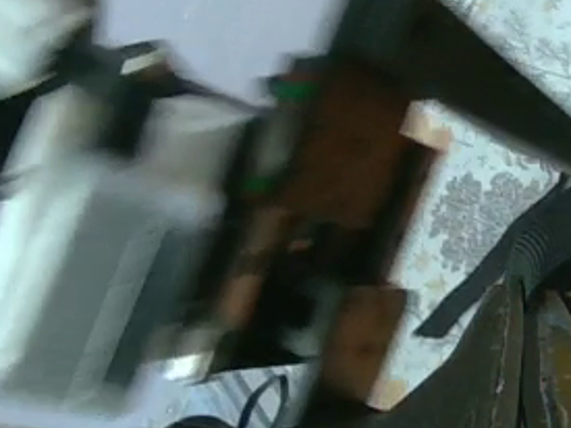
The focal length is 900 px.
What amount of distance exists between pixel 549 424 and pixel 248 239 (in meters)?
0.13

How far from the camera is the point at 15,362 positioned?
15.7 cm

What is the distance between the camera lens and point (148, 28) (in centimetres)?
81.1

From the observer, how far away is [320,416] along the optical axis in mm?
261

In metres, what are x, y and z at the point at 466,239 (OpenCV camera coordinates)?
(0.130, 0.019, 0.643)

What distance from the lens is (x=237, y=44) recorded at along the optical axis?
847mm

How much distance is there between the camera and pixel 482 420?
0.280 ft

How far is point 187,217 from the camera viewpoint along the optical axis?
0.525 feet

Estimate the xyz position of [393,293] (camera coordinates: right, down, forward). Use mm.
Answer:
(33, 24, 269)

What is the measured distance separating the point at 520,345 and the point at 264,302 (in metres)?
0.14

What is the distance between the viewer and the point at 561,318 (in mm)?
118

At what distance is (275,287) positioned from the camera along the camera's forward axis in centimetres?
24.3

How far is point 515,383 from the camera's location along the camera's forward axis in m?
0.10

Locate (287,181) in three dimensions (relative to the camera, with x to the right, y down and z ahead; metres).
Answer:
(0.001, -0.007, 0.206)

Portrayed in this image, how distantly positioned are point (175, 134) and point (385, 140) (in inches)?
3.31
